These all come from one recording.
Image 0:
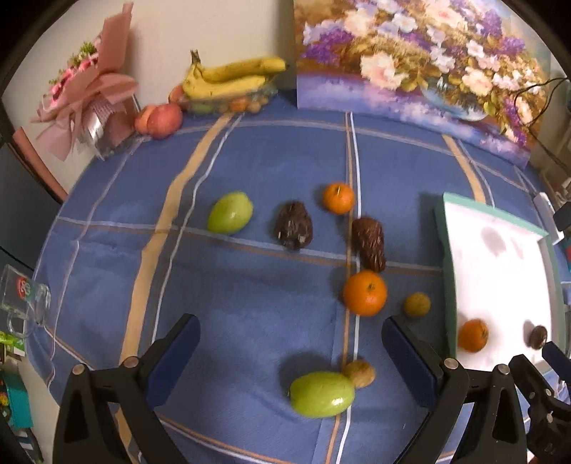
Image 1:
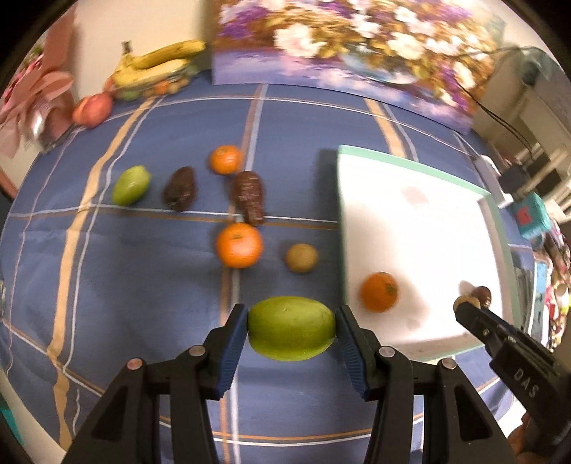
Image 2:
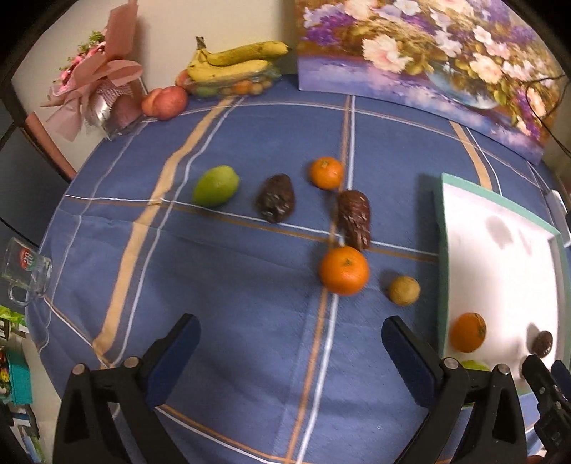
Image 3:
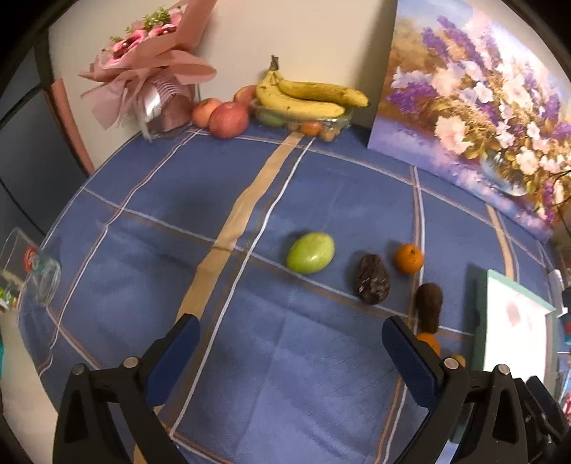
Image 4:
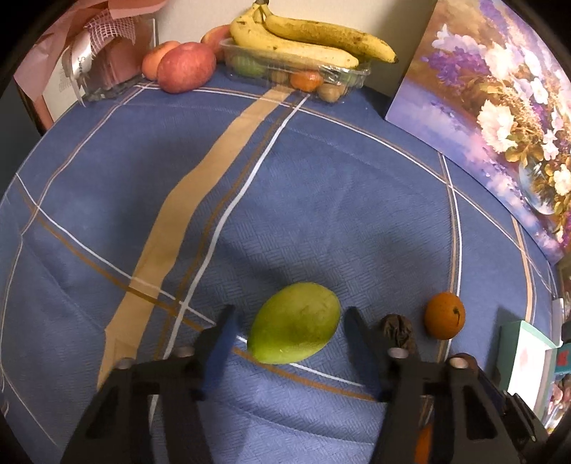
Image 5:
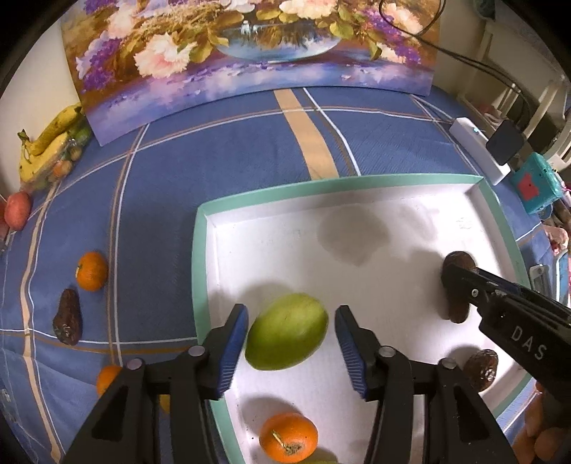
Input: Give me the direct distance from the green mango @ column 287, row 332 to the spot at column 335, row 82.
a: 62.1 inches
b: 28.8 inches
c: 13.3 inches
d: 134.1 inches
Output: c: 13.3 inches
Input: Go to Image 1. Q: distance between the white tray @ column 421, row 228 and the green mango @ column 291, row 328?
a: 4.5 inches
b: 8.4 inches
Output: b: 8.4 inches
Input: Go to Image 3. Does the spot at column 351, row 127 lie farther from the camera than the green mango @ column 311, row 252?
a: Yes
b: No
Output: a: Yes
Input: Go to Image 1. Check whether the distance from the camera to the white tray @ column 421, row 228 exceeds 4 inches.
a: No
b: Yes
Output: b: Yes
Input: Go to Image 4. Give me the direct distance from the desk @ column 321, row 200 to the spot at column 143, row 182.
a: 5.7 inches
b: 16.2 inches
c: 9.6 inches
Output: a: 5.7 inches
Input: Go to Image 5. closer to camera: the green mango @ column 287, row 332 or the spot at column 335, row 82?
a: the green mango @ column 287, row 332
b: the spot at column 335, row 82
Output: a: the green mango @ column 287, row 332
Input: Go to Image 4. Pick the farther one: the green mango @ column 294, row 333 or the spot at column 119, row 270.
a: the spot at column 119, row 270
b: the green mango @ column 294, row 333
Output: a: the spot at column 119, row 270
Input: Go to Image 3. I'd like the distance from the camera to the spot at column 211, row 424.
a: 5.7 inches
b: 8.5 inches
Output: a: 5.7 inches
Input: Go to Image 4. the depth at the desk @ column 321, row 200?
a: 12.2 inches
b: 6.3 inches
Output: b: 6.3 inches
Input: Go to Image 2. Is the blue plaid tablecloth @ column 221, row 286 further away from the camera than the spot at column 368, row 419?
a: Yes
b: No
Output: a: Yes
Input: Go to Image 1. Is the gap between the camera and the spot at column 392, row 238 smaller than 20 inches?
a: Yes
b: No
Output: a: Yes
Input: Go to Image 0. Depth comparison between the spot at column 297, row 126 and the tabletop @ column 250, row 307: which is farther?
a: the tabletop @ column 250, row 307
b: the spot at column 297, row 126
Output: b: the spot at column 297, row 126
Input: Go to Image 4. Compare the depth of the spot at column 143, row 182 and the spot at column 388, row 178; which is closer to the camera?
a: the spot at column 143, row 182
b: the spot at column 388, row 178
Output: a: the spot at column 143, row 182
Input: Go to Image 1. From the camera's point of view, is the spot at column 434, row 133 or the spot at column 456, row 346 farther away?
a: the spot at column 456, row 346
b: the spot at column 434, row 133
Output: b: the spot at column 434, row 133
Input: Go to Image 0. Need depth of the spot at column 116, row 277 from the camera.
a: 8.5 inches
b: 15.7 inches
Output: a: 8.5 inches
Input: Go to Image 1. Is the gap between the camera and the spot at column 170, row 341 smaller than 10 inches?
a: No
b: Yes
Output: b: Yes
